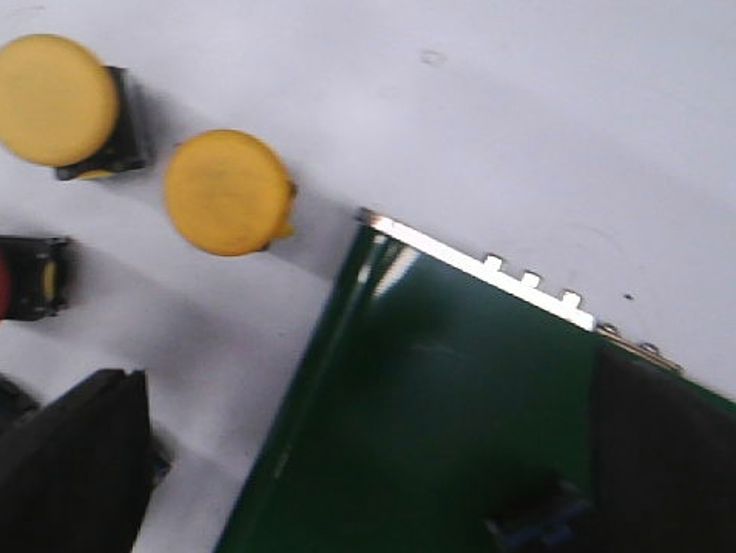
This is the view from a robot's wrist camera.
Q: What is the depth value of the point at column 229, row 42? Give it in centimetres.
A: about 29.4 centimeters
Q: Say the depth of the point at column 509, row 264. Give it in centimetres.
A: about 30.6 centimeters
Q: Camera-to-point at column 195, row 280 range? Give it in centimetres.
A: about 30.0 centimeters
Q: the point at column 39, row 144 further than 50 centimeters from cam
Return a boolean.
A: false
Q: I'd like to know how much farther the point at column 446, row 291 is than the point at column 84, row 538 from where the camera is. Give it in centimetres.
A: about 14.4 centimeters
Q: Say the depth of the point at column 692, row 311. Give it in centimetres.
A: about 31.3 centimeters
